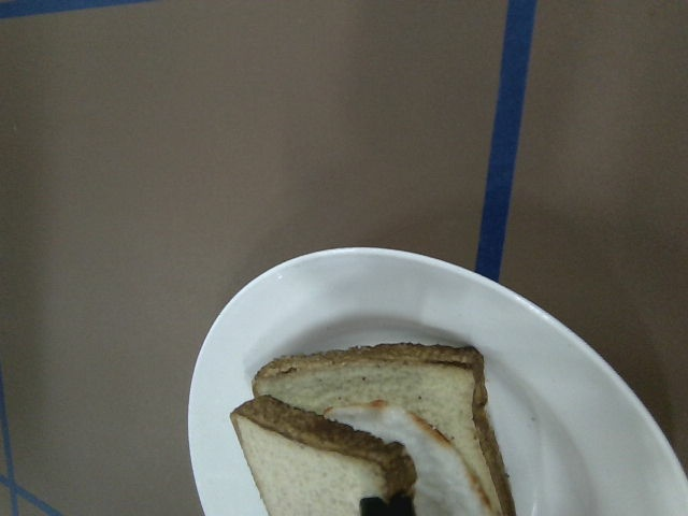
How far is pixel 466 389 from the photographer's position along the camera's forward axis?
0.19m

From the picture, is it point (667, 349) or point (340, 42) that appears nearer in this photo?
point (667, 349)

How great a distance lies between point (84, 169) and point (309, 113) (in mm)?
169

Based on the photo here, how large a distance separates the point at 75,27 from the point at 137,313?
6.85 inches

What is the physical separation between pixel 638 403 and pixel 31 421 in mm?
432

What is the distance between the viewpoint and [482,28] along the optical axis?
0.611 ft

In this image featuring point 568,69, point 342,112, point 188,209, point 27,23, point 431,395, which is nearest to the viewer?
point 568,69

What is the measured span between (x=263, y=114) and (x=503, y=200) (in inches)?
4.73

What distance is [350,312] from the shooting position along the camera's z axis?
0.697 ft

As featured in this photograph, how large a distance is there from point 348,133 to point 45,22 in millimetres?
221

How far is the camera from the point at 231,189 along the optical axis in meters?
0.26

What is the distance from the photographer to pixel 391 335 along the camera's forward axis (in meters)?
0.21

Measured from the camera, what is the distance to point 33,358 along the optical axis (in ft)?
1.25

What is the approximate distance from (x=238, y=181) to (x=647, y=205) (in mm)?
181

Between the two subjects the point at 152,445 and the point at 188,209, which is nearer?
the point at 188,209

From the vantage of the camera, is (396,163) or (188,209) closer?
(396,163)

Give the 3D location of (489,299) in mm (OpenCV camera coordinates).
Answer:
(49, 15, 170)

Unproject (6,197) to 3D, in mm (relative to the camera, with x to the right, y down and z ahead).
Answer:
(-244, -43, 358)

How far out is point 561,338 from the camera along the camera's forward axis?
6.27 inches

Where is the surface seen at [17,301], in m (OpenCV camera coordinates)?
(-0.249, 0.034, 0.376)

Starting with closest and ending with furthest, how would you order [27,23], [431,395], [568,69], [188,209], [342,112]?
[568,69], [431,395], [342,112], [188,209], [27,23]

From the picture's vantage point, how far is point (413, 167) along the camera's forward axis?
20.9 centimetres

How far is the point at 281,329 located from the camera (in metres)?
0.23
